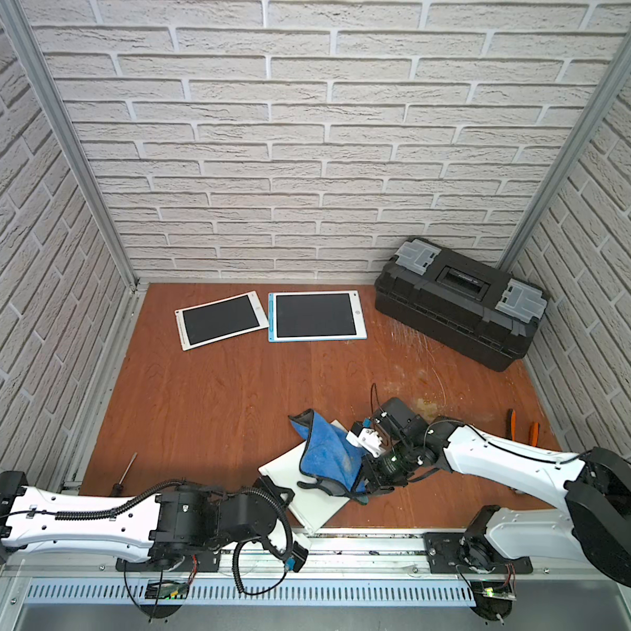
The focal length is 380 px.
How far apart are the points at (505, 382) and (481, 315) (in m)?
0.215
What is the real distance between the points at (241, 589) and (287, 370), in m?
0.530
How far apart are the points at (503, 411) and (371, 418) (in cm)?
44.4
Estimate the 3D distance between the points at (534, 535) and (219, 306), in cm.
92.0
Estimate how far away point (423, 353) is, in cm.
106.3
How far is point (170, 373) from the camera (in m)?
1.020
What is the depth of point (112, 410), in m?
0.951
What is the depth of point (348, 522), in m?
0.797
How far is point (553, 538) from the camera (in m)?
0.523
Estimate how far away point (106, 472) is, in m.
0.854
